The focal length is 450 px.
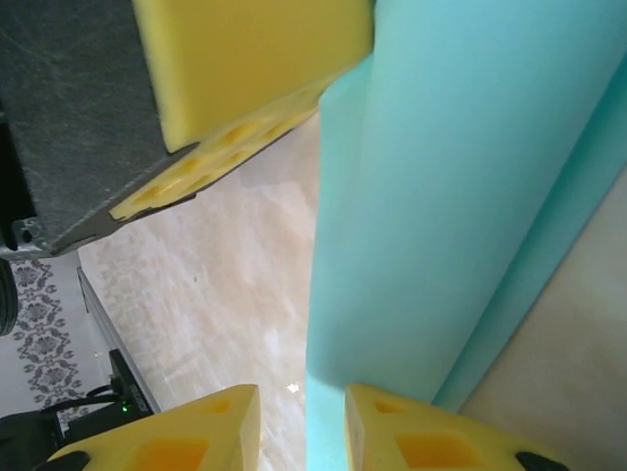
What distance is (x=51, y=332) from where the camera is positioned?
2.077ft

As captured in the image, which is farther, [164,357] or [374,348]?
[164,357]

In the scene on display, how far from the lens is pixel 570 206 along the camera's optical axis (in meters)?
0.06

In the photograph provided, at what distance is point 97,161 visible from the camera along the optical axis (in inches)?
2.50

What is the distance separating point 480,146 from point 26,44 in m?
0.07

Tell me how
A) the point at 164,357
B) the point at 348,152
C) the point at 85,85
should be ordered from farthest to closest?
the point at 164,357
the point at 348,152
the point at 85,85

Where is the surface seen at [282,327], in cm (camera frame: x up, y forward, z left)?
(-3.0, 14.5, 1.0)

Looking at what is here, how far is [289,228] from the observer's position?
127 mm

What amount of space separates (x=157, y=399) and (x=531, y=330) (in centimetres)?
34.1

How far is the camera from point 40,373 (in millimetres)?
644

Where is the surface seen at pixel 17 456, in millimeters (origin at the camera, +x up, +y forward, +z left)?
(-176, 343, 236)

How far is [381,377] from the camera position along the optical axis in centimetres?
9.7

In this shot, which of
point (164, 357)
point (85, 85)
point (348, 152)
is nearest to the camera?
point (85, 85)

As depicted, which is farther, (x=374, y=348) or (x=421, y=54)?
(x=374, y=348)

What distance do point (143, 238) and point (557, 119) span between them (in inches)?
9.80

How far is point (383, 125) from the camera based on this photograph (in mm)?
81

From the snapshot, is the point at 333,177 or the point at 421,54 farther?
the point at 333,177

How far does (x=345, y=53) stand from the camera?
0.240 feet

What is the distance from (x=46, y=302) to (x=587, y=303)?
0.70 meters

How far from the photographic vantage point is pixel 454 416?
75 mm

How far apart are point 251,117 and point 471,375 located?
6.2cm

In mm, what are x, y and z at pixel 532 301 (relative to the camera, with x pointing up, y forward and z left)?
(-11, 72, -35)

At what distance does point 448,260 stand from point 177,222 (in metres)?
0.16
